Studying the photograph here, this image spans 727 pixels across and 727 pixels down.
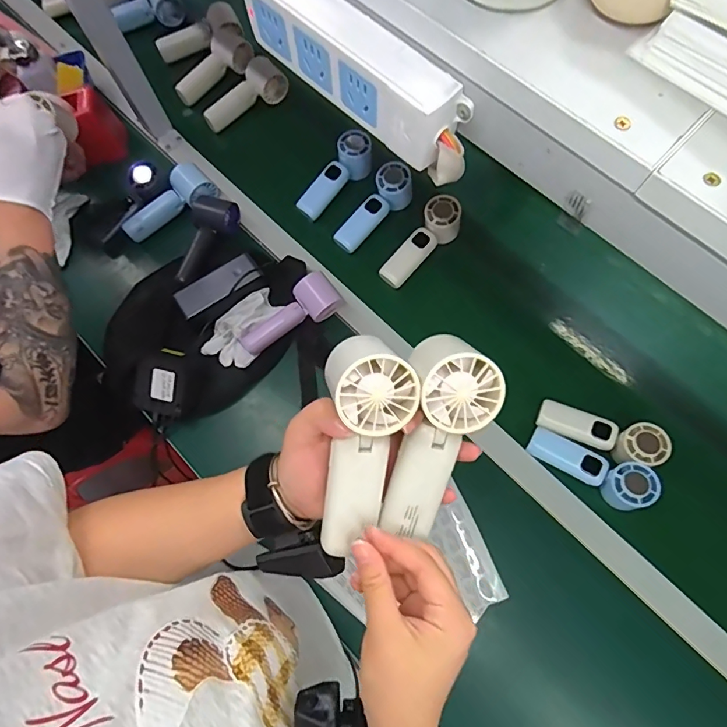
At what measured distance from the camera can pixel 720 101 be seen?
0.229 meters

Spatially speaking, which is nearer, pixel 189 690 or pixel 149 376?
pixel 189 690

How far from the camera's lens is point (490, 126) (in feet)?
0.941

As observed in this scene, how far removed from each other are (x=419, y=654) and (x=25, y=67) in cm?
98.0

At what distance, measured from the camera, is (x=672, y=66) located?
0.772 feet

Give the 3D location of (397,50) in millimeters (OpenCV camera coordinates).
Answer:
(20, -188, 277)

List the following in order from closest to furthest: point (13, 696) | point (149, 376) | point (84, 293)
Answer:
1. point (13, 696)
2. point (149, 376)
3. point (84, 293)

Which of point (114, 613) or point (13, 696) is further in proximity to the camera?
point (114, 613)

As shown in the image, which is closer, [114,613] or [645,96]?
[645,96]

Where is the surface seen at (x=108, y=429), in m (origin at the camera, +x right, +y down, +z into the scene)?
(-0.434, 0.111, 0.783)

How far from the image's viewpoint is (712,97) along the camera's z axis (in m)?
0.230

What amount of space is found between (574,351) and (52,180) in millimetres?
682

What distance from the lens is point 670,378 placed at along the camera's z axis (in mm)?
702

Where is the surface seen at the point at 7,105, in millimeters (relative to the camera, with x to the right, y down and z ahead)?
(-363, -263, 471)

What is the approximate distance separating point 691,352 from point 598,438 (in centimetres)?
22.8

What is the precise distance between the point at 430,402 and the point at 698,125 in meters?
0.199

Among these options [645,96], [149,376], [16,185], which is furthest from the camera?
[149,376]

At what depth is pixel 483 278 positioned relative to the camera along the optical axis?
0.727m

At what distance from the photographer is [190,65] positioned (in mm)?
803

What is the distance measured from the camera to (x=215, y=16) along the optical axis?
807 millimetres

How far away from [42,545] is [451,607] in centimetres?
26.6

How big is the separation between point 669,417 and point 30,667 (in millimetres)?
817

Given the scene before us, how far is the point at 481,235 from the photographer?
28.41 inches
